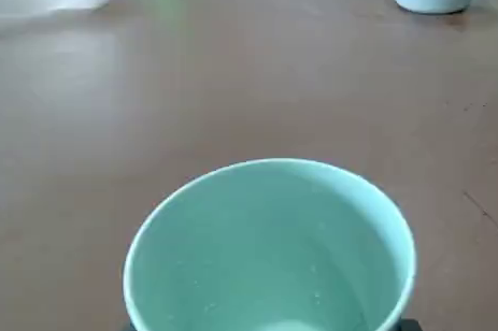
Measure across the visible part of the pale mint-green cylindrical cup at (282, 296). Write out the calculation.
Actual span ≈ 7.1 cm
Edges: (125, 296), (410, 296)
Apparent span = 410 − 125 = 285 px
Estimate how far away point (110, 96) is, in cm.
37.0
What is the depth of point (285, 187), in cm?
14.2
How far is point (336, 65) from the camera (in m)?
0.41
